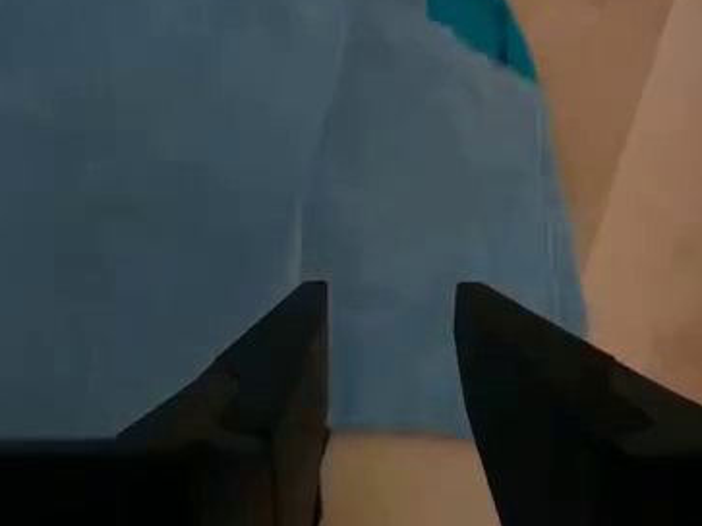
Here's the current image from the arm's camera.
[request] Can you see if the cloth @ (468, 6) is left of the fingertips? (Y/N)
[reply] N.
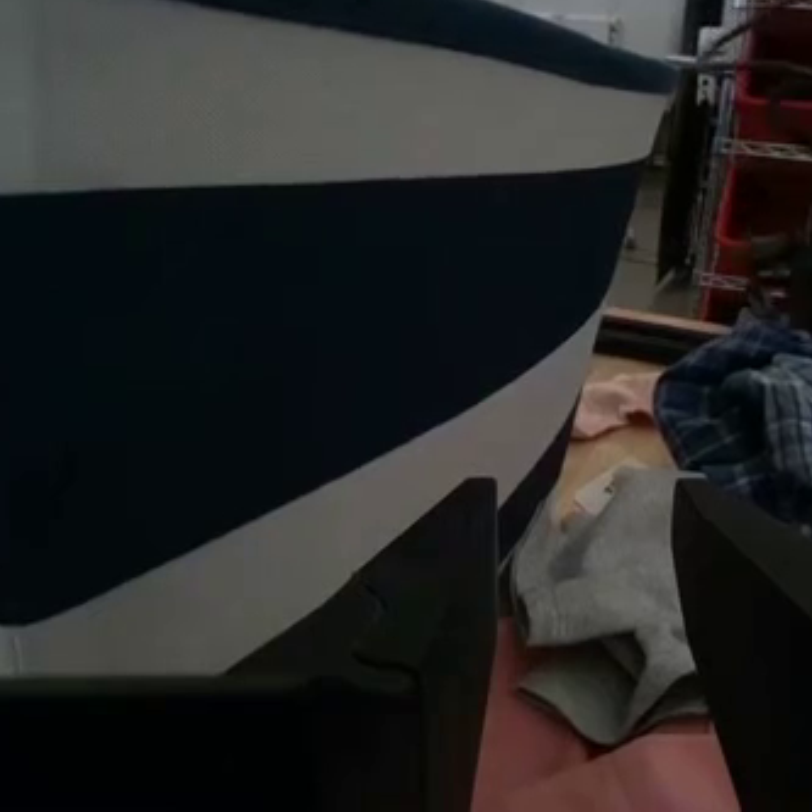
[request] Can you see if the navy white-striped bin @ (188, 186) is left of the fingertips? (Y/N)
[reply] Y.
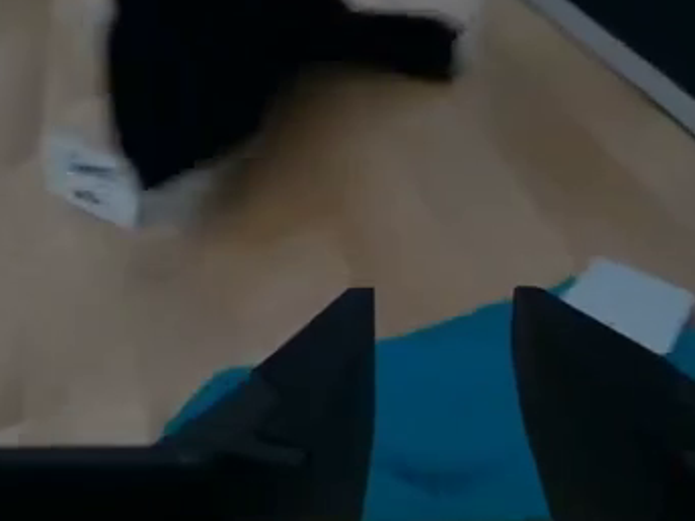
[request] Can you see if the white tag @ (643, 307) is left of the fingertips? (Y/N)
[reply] N.
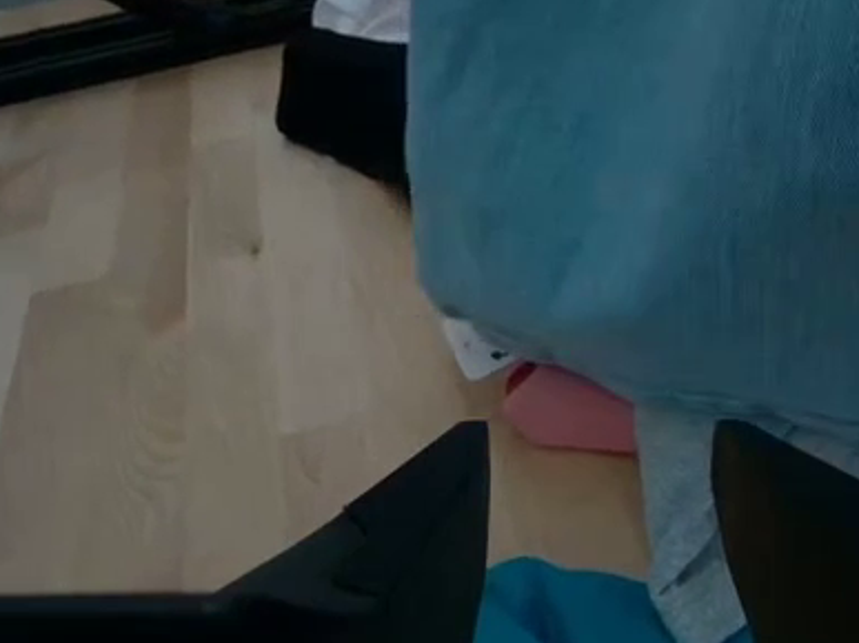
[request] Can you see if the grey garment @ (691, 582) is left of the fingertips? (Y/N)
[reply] N.
